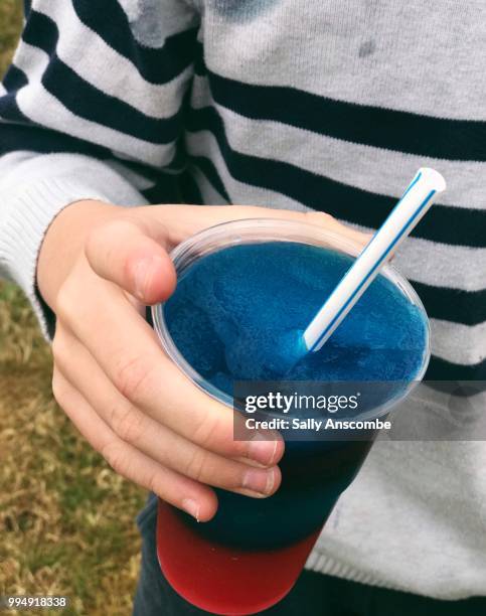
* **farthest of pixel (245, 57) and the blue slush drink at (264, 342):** pixel (245, 57)
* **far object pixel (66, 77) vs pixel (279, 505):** pixel (66, 77)
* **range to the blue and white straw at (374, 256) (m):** 0.386
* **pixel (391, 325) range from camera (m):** 0.429
